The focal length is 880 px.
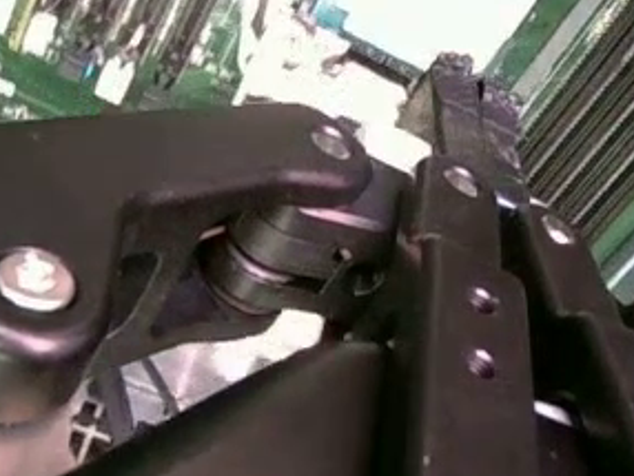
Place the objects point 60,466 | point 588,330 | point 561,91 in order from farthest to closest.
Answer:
point 561,91
point 588,330
point 60,466

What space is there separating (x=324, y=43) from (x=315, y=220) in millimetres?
119

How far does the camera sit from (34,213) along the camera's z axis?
7.9 centimetres

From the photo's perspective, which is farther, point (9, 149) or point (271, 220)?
point (271, 220)

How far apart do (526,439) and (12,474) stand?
42mm

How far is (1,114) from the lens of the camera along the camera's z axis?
0.810ft

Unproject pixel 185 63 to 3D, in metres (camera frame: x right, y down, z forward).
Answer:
(-0.034, -0.046, 0.229)

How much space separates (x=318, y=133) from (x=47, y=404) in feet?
0.176

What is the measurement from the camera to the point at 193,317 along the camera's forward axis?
0.354ft

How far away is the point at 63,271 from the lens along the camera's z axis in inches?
2.95

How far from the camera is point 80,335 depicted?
72 mm

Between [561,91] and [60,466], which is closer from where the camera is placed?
[60,466]

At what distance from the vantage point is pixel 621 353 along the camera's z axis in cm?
9.5

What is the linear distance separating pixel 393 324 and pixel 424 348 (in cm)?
1.5

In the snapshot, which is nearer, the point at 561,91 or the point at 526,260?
the point at 526,260

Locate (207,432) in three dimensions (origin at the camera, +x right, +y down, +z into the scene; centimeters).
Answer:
(-0.9, 1.5, 7.2)

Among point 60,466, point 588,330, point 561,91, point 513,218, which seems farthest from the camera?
point 561,91

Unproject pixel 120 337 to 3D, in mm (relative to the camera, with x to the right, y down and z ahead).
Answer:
(-21, 11, 99)

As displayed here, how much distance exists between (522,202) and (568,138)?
0.113 meters

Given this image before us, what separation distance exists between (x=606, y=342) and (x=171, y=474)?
52mm

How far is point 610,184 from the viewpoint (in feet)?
0.787

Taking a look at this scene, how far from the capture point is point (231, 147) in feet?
0.338

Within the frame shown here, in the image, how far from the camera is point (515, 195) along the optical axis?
0.424ft
